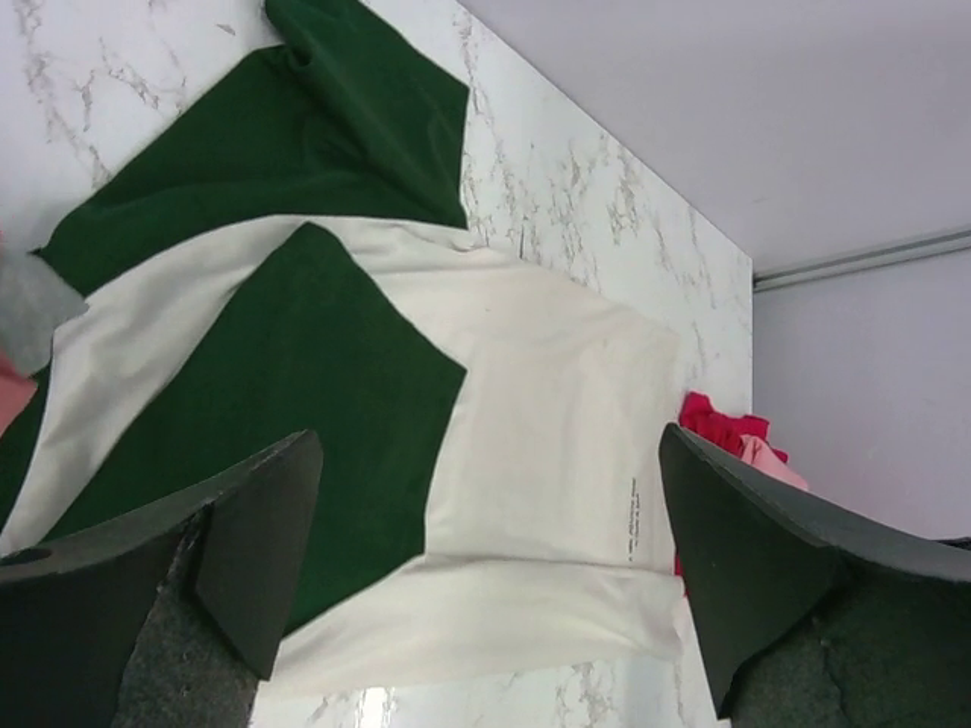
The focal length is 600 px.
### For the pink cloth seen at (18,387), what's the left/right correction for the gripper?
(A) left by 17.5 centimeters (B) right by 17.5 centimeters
(A)

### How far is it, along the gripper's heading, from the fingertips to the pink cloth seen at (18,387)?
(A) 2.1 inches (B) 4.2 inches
(A)

